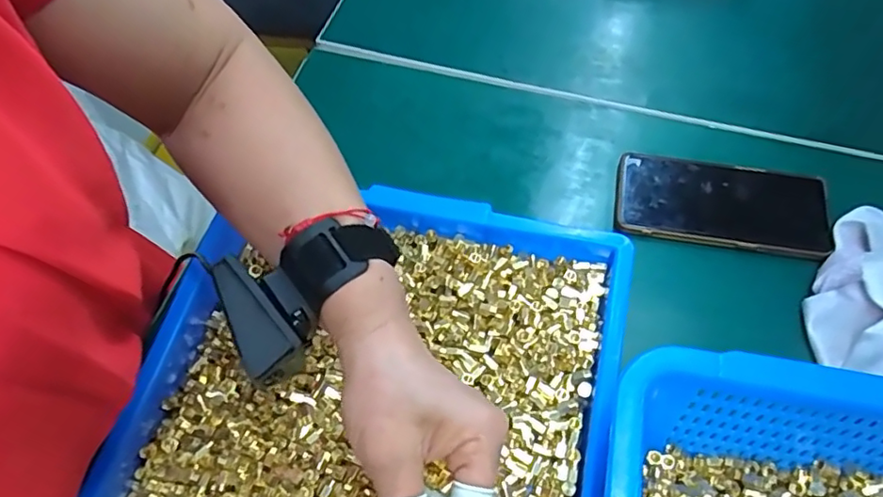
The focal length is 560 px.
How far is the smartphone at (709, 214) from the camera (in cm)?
44.3
